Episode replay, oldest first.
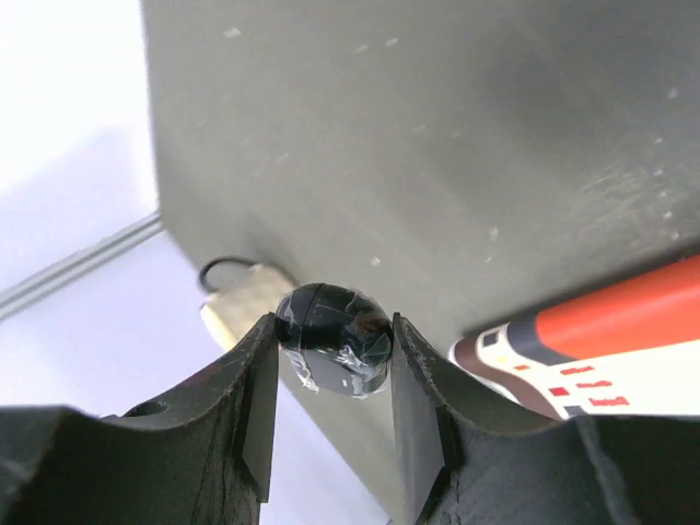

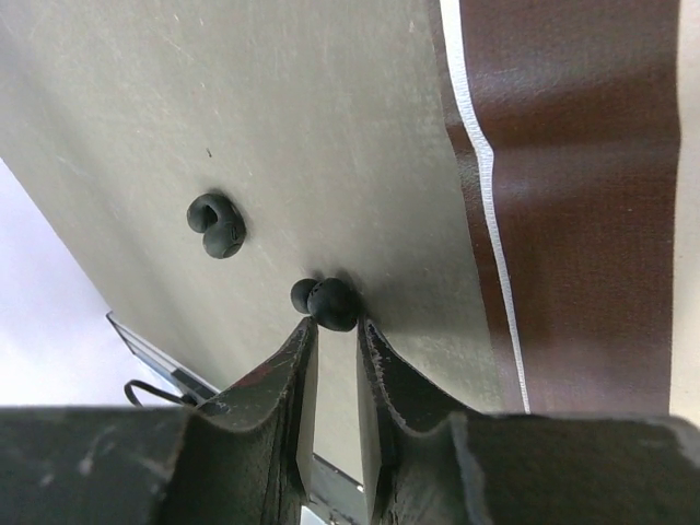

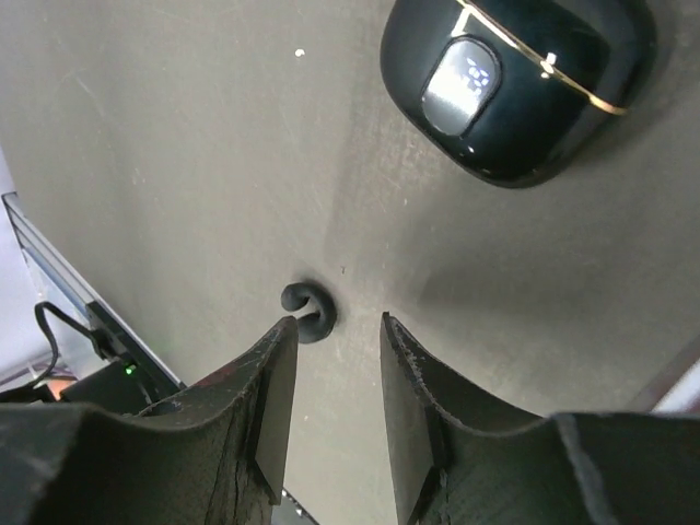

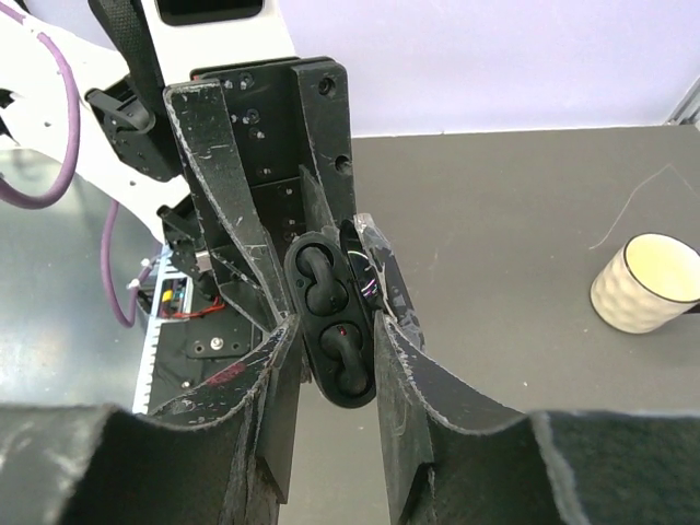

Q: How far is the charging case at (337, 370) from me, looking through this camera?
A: 156 mm
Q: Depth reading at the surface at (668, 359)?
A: 482 mm
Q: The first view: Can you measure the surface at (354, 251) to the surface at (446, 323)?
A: 89 mm
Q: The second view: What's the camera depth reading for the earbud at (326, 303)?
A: 140 mm
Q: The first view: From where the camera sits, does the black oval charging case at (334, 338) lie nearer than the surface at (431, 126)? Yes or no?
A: yes
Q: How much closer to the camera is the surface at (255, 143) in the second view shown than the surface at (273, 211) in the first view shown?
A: 268 mm
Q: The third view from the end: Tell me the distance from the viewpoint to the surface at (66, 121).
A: 244 mm
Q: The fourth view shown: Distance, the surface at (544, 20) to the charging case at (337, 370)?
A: 646 mm
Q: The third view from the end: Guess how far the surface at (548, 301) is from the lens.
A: 92 mm
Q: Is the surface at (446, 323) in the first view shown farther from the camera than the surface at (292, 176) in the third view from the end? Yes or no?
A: yes
